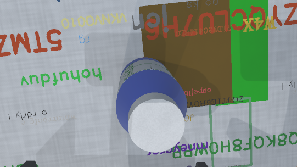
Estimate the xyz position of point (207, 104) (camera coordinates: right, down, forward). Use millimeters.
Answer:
(55, 19, 254)

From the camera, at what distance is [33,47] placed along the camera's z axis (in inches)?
9.14

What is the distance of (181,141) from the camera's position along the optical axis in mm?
261

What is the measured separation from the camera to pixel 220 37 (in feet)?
0.793

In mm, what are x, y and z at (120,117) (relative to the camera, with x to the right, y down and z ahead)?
(-17, 21, 168)

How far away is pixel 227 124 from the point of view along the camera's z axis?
26.0 centimetres

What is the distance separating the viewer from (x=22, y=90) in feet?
0.786

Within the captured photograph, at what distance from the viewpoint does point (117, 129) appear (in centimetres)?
25.4

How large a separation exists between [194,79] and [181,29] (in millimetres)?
47

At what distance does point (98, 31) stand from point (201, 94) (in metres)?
0.109

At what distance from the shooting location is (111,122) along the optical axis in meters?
0.252

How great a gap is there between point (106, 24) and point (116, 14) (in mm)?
12

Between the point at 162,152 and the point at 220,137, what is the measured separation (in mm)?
58

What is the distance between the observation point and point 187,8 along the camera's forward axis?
0.234 metres

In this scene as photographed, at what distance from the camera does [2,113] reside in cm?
24.3

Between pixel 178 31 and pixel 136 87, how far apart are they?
0.095m

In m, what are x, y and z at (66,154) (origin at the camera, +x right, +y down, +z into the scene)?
(-0.078, 0.068, 0.256)

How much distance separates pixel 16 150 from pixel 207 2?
21.9 centimetres
